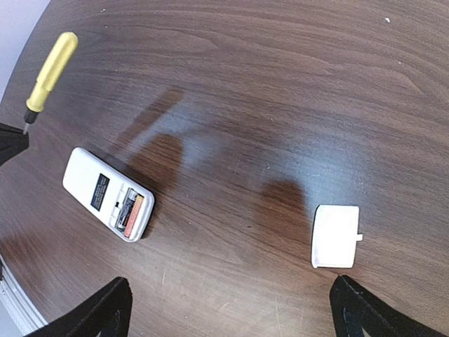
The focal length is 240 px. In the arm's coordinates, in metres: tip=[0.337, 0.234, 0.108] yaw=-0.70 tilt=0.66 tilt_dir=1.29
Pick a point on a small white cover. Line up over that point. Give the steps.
Small white cover: at (335, 238)
Spot straight below the gripper: (267, 255)
Offset right in the image ≈ 0.054 m
Offset up in the image ≈ 0.012 m
Image right, in the arm's axes = (cos(yaw), sin(yaw)) = (cos(-0.70), sin(-0.70)) = (0.765, -0.644)
Image up, in the arm's axes = (-sin(yaw), cos(yaw)) = (0.644, 0.765)
Move = offset right * image right + offset up * image up = 0.054 * (0.765, -0.644) + 0.012 * (0.644, 0.765) = (0.049, -0.026) m
Target = tip + move = (0.337, 0.234) + (0.049, -0.026) = (0.386, 0.208) m
Distance to move = sqrt(0.049^2 + (-0.026)^2) = 0.055 m
Lined up before the move (within 0.02 m)? 0.055 >= 0.02, so no
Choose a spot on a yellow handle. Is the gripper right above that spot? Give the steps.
Yellow handle: at (66, 45)
Spot straight below the gripper: (267, 255)
Offset right in the image ≈ -0.135 m
Offset up in the image ≈ 0.165 m
Image right, in the arm's axes = (cos(yaw), sin(yaw)) = (cos(-0.70), sin(-0.70)) = (0.765, -0.644)
Image up, in the arm's axes = (-sin(yaw), cos(yaw)) = (0.644, 0.765)
Move = offset right * image right + offset up * image up = -0.135 * (0.765, -0.644) + 0.165 * (0.644, 0.765) = (0.003, 0.213) m
Target = tip + move = (0.337, 0.234) + (0.003, 0.213) = (0.340, 0.447) m
Distance to move = sqrt(0.003^2 + 0.213^2) = 0.213 m
Lined up (within 0.02 m)? 0.213 >= 0.02, so no
